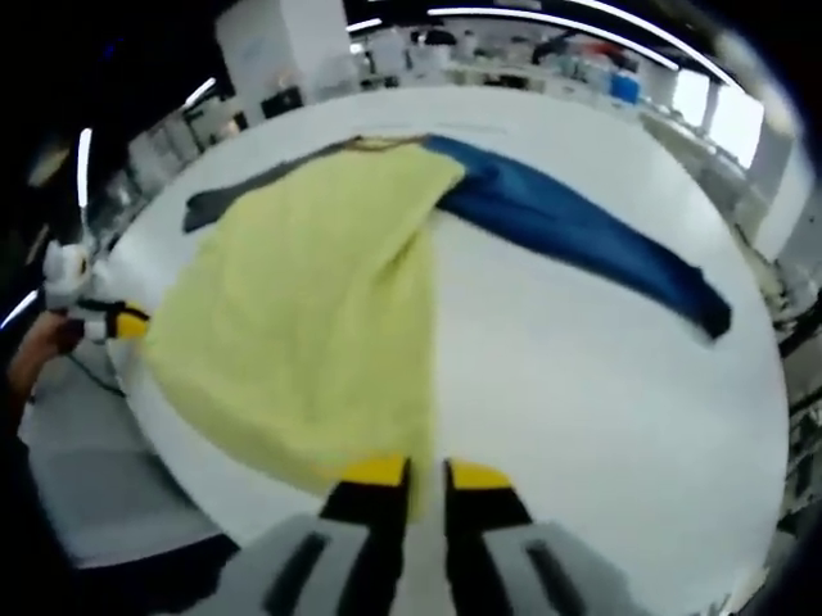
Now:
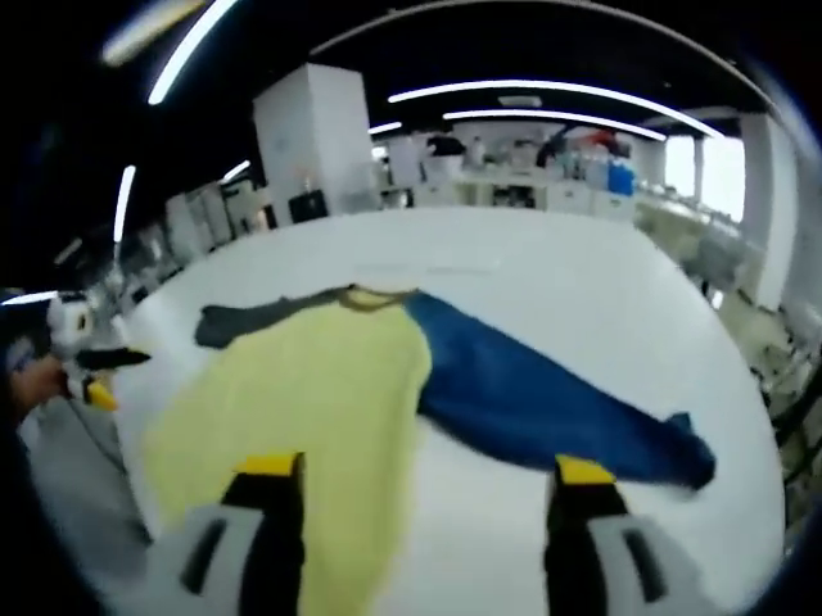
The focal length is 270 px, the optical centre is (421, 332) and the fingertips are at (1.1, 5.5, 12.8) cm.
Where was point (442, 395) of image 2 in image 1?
[470, 196]
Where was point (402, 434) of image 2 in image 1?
[427, 228]
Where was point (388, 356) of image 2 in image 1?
[408, 176]
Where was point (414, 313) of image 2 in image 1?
[429, 148]
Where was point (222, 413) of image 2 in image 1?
[228, 270]
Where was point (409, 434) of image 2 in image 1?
[434, 226]
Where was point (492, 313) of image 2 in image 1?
[509, 151]
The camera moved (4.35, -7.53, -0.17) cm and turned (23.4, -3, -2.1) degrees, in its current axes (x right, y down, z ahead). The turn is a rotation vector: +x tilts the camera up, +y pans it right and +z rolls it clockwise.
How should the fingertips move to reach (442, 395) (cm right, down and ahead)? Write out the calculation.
Match in image 1: (470, 196)
Lens distortion: too large to triangulate
Depth ≈ 23.4 cm
Right of the camera = (x - centre x) * depth / focal length = (442 - 421) * 23.4 / 270 = 1.8 cm
Down from the camera = (y - centre y) * depth / focal length = (395 - 332) * 23.4 / 270 = 5.5 cm
Offset = (right, down, depth) - fingertips = (1.8, 5.5, 23.4) - (1.1, 5.5, 12.8) = (0.7, 0.0, 10.6) cm
Is that point where the fingertips would close? no
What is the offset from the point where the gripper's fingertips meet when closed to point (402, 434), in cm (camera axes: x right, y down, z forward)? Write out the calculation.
Match in image 1: (427, 228)
Lens distortion: too large to triangulate
Depth ≈ 21.0 cm
Right of the camera ≈ -1.5 cm
Down from the camera ≈ 8.4 cm
Offset = (right, down, depth) - fingertips = (-1.5, 8.4, 21.0) - (1.1, 5.5, 12.8) = (-2.6, 2.9, 8.2) cm
Is that point where the fingertips would close? no
